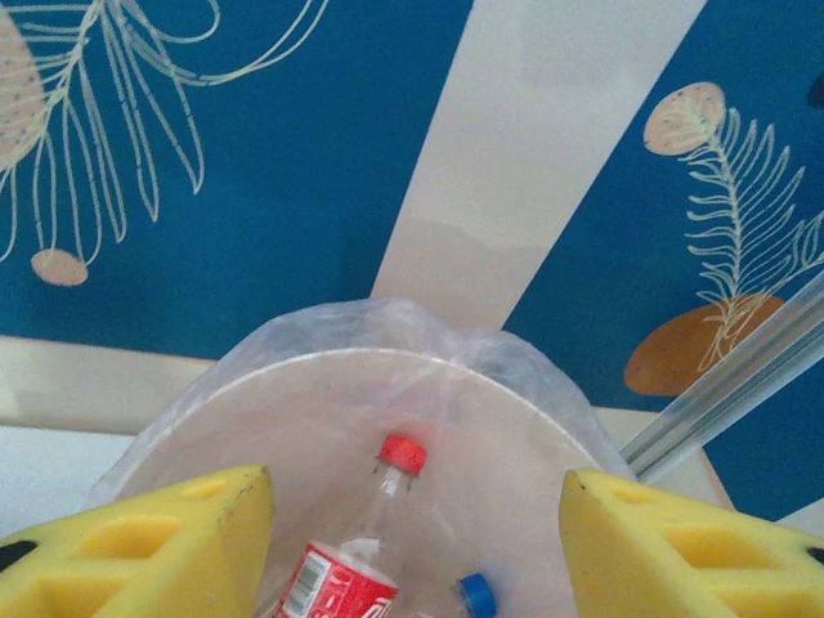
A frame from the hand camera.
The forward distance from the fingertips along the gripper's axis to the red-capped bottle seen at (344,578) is 11 centimetres.
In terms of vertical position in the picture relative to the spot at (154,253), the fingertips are further down.
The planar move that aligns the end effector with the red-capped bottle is 4 centimetres left and 19 centimetres down.
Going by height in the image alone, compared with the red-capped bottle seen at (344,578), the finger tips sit higher.
